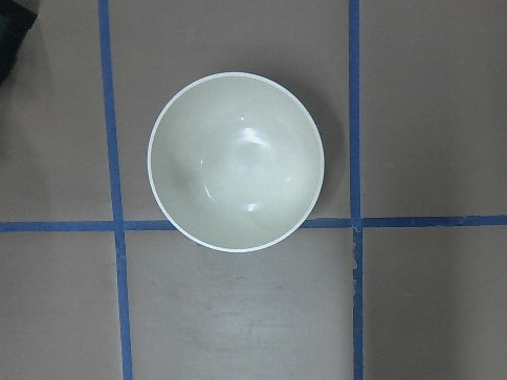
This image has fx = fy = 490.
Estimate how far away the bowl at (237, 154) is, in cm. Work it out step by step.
Real size ~ 15.9 cm
Edges: (235, 72), (235, 251)
Size in the image = 251 - 72 = 179 px
Depth = focal length * real size / size in the image = 490 * 15.9 / 179 = 43.5 cm
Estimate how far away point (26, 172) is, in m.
0.48
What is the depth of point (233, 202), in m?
0.49
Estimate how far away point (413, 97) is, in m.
0.48
